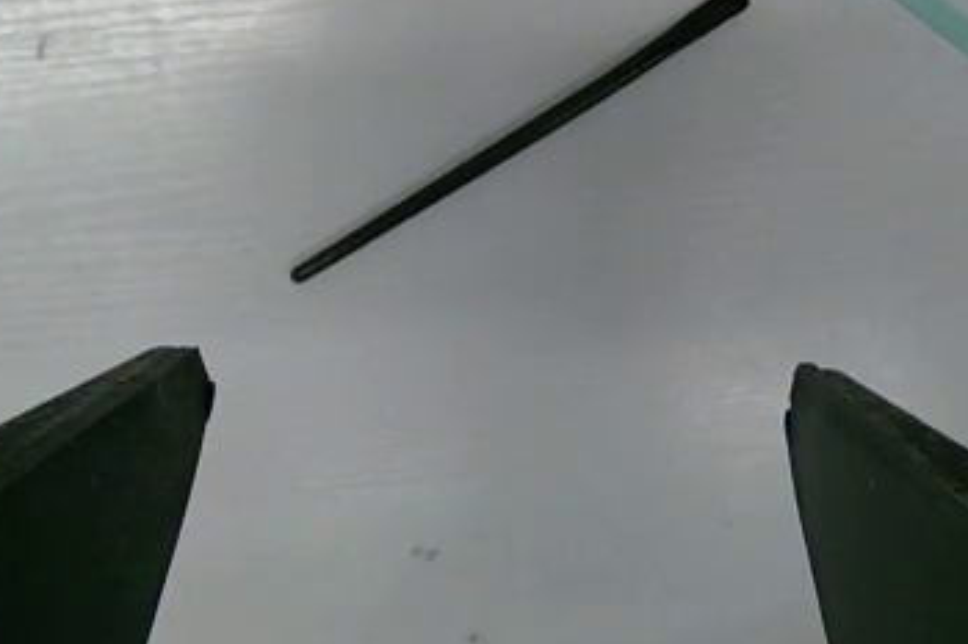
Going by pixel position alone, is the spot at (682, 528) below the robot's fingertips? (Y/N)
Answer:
Y
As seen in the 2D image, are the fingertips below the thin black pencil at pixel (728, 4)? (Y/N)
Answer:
Y
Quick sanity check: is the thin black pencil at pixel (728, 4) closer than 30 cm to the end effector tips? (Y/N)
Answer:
Y
